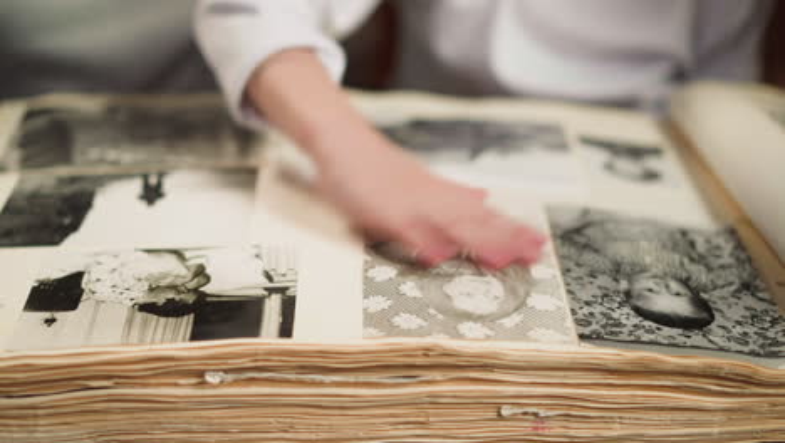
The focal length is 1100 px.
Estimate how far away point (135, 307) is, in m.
0.635
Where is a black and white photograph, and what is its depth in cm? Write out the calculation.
Pixel: (160, 296)
Opposite edges: (22, 312), (294, 286)
Apparent size = √((294 − 22)² + (312 − 286)²) = 273 px
True size ≈ 16.0 cm
Distance = focal length × true size / apparent size = 1100 × 16.0 / 273 = 64.5 cm
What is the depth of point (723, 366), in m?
0.619
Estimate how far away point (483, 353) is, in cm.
61.2
